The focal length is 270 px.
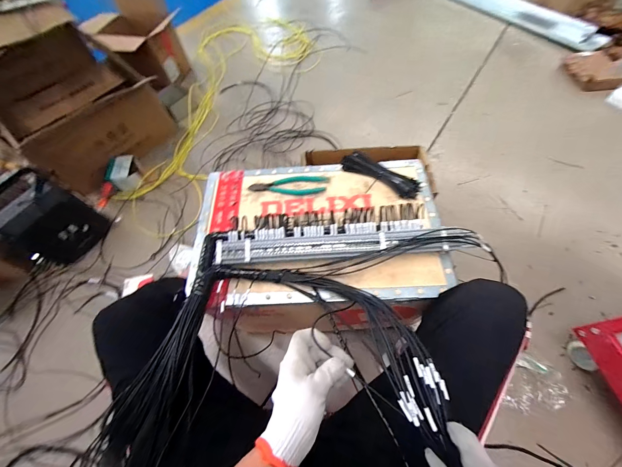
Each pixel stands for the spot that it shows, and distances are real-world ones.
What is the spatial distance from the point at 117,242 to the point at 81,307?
0.802ft

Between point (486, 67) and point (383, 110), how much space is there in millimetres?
715

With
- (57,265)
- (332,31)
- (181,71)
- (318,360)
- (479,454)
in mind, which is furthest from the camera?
(332,31)

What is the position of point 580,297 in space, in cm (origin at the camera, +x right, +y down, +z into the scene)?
(88.6, 21.0, 87.3)

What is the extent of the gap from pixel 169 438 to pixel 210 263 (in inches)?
10.41

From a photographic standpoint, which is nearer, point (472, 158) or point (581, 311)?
point (581, 311)

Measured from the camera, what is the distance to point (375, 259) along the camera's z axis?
0.48 m

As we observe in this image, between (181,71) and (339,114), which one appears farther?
(181,71)

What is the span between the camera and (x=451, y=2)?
2.01m

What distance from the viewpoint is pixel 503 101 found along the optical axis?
4.470 ft

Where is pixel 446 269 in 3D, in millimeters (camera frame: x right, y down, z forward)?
(257, 67, 501)

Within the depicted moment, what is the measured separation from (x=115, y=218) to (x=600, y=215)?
190.1cm

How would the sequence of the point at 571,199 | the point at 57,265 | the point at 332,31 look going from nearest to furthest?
the point at 57,265, the point at 571,199, the point at 332,31

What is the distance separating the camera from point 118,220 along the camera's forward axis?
1054 millimetres

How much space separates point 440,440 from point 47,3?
1.84 meters

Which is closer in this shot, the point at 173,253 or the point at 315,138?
the point at 173,253

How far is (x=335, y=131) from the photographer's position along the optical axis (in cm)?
129.6

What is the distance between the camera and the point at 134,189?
1.11m

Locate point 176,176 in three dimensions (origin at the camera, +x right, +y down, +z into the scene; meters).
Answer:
(-0.592, -0.250, 1.169)

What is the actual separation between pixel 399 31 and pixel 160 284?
6.624 ft

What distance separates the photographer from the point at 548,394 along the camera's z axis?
0.73m

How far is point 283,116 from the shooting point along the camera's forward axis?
4.493 feet

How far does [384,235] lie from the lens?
1.589ft
